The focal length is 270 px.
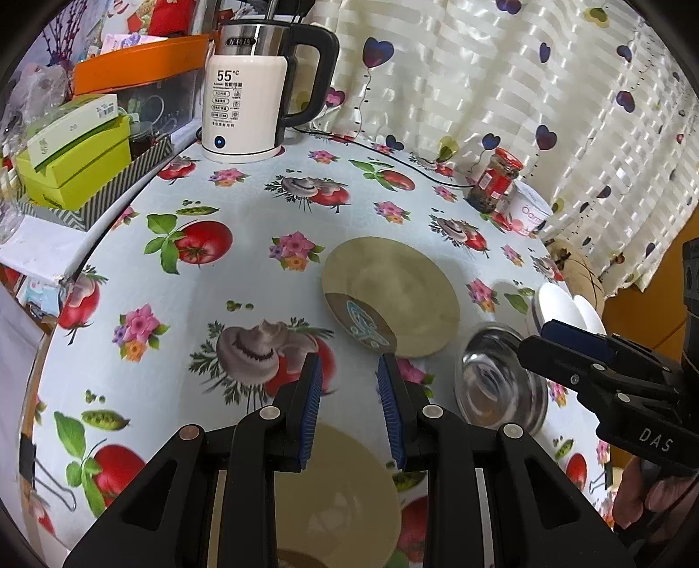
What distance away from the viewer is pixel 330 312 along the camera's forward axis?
251mm

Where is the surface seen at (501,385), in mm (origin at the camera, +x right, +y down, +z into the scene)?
(166, 100, 245)

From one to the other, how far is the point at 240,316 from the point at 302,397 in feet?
0.516

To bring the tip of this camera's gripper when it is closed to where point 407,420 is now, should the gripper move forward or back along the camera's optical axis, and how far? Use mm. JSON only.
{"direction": "back", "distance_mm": 56}

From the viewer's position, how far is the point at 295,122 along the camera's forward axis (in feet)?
1.153

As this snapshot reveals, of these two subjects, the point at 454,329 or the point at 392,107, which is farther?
the point at 392,107

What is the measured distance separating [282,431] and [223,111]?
40.5 cm

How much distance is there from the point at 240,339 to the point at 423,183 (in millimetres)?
442

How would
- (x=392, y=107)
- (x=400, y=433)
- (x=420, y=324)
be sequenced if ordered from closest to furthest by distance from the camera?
(x=400, y=433)
(x=420, y=324)
(x=392, y=107)

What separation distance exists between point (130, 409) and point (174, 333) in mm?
79

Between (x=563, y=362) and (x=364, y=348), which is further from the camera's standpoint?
(x=364, y=348)

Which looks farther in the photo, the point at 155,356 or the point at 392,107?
the point at 392,107

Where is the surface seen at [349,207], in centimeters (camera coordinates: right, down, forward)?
(0.3, -11.7, 35.6)

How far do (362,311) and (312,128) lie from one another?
1.533 feet

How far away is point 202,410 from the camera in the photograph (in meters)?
0.168

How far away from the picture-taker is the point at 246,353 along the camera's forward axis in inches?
8.08

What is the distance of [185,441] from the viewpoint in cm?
6.1

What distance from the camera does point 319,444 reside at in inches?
6.71

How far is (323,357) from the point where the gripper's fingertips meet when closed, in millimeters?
96

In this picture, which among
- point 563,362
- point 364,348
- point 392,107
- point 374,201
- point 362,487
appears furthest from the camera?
point 392,107

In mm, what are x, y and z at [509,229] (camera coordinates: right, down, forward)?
(346, -136, 489)

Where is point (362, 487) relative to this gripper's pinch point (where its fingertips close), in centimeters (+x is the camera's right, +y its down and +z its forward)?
(1.1, 10.7, 2.8)

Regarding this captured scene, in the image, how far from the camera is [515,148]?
0.475 metres

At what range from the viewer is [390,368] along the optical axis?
0.105m

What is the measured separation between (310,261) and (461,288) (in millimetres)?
191

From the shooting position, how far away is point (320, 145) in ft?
1.534

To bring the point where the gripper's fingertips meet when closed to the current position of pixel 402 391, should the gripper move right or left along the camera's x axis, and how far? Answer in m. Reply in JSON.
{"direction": "right", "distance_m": 0.020}
